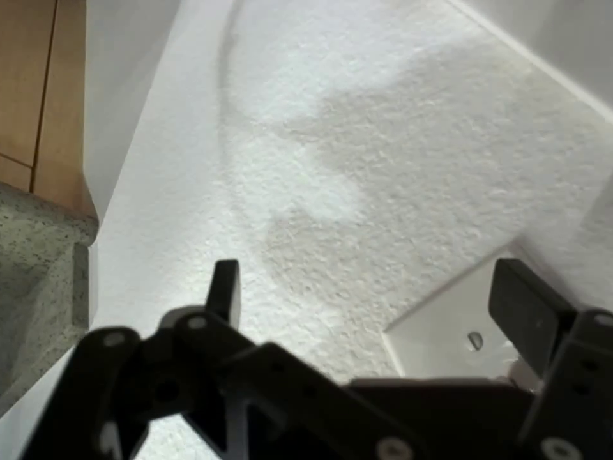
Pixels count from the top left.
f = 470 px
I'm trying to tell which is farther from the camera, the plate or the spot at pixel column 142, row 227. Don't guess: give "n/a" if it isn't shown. the spot at pixel column 142, row 227
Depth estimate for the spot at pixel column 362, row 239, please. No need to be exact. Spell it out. two hundred forty-three millimetres
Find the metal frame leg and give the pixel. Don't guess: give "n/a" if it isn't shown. n/a
